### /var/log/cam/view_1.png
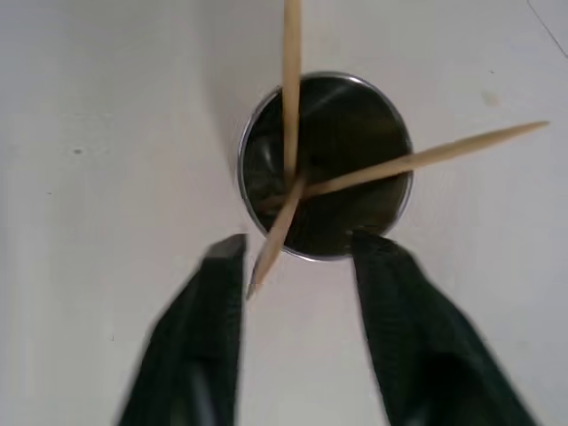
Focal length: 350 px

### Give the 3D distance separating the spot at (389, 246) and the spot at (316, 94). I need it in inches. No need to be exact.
approx 3 inches

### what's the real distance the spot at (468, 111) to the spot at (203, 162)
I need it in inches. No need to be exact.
Around 7 inches, point to point.

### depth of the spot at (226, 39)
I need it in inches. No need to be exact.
Around 8 inches.

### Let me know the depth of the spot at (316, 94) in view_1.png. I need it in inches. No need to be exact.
Roughly 5 inches.

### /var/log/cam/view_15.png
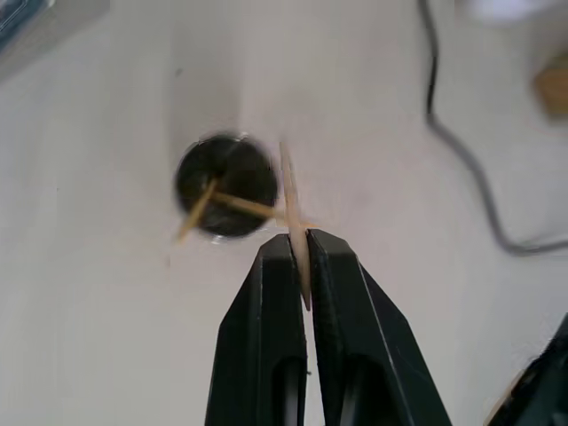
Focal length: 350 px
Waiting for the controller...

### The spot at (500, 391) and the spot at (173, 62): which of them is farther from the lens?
The spot at (500, 391), it's more distant.

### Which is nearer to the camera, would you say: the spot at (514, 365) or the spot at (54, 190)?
The spot at (54, 190) is closest.

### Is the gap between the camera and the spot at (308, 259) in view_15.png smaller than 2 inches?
Nope.

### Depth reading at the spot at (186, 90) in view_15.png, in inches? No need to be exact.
The spot at (186, 90) in view_15.png sits about 11 inches away.

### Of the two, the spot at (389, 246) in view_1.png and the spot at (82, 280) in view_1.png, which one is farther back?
My answer is the spot at (82, 280) in view_1.png.

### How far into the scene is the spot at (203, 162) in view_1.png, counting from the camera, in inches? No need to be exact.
8 inches or so.

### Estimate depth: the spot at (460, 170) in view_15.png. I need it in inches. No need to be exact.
About 14 inches from the camera.

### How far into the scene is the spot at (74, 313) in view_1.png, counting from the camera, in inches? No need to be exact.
Around 7 inches.

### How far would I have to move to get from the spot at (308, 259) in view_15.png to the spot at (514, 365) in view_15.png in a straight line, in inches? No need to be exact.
Roughly 16 inches.

